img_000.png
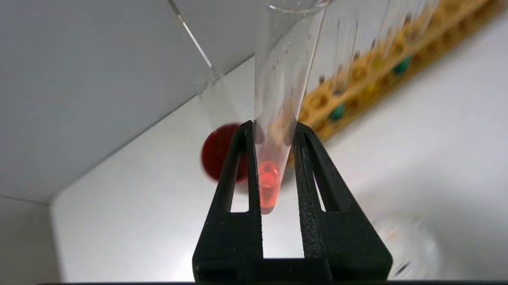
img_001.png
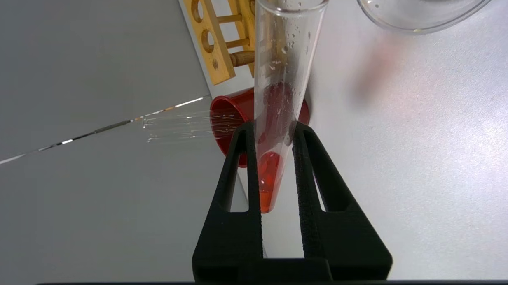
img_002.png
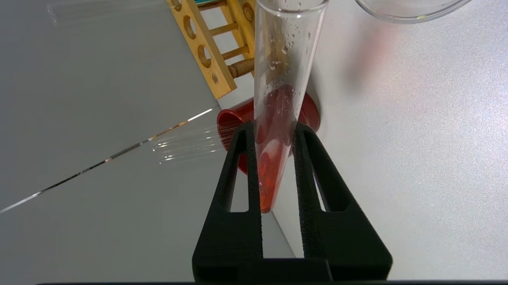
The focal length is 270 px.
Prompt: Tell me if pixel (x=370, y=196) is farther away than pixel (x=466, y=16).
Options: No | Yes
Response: Yes

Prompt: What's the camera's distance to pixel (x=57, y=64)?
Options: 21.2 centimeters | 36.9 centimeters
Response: 36.9 centimeters

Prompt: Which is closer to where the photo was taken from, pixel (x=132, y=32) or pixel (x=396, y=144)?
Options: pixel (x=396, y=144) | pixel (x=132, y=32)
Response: pixel (x=396, y=144)

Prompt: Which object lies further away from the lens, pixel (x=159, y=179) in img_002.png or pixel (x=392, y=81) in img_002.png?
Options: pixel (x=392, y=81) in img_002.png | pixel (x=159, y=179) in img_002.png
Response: pixel (x=159, y=179) in img_002.png

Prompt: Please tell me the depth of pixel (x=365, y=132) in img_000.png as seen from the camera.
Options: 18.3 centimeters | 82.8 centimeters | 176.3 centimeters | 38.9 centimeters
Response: 38.9 centimeters

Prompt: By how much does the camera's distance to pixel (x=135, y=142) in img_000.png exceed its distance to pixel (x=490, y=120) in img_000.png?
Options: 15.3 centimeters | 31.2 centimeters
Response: 15.3 centimeters

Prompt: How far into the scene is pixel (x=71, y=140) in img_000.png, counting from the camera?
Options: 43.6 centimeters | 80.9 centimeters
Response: 43.6 centimeters

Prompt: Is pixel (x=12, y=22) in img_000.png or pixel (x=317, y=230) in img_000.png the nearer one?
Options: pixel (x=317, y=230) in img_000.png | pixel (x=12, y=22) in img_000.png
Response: pixel (x=317, y=230) in img_000.png

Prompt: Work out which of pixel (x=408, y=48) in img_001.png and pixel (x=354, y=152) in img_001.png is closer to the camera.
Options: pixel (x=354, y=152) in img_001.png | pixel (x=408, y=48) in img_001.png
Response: pixel (x=408, y=48) in img_001.png

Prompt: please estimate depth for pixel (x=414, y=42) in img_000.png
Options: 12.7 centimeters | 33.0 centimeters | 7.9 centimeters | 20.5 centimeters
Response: 33.0 centimeters

